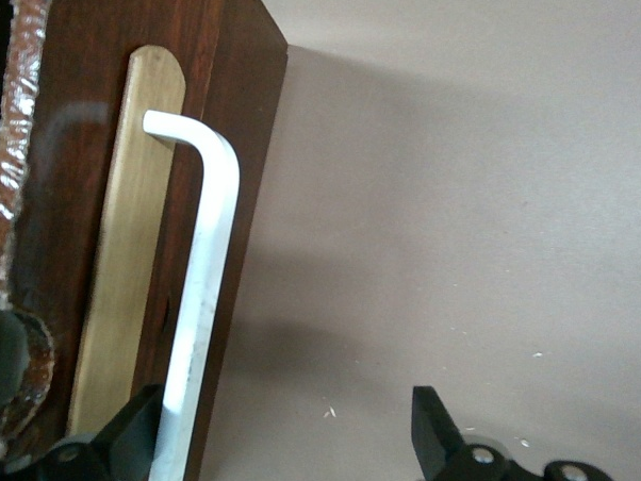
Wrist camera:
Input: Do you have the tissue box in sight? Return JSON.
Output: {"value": false}
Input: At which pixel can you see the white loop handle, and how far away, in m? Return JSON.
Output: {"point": [192, 310], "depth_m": 0.127}
